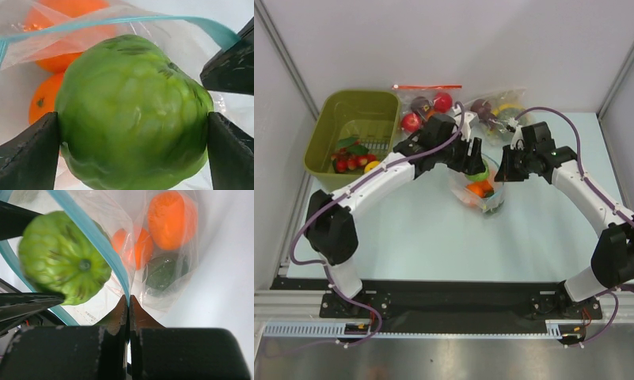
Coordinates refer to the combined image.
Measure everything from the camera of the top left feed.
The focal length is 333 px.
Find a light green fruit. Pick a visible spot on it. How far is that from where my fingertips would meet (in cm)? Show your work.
Where the fingertips would meet: at (132, 116), depth ≈ 14.9 cm
Light green fruit: at (133, 115), depth ≈ 12.3 cm
Ahead = object depth - fingertip depth = 12.3 - 14.9 = -2.6 cm
Right of the fingertips ≈ 0.1 cm
Down from the fingertips ≈ -0.3 cm
Distance = sqrt(ahead^2 + right^2 + down^2) = sqrt((-2.6)^2 + 0.1^2 + (-0.3)^2) = 2.6 cm
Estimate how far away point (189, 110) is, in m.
0.131
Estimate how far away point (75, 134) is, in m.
0.130
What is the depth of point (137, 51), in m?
0.138
